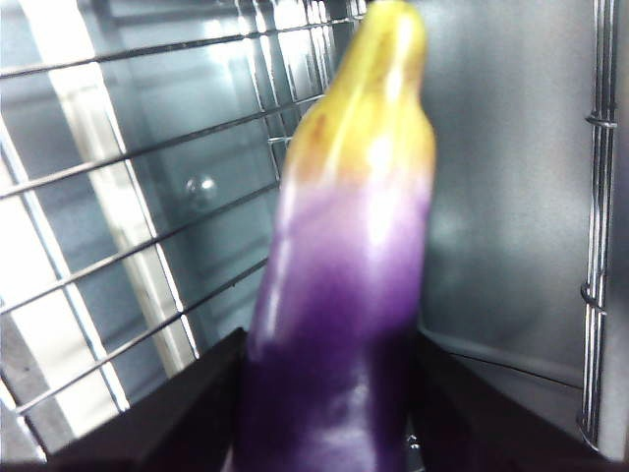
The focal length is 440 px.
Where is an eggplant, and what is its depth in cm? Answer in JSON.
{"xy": [324, 402], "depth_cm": 9.1}
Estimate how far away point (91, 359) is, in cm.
18.7
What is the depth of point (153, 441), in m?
0.071
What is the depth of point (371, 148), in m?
0.095
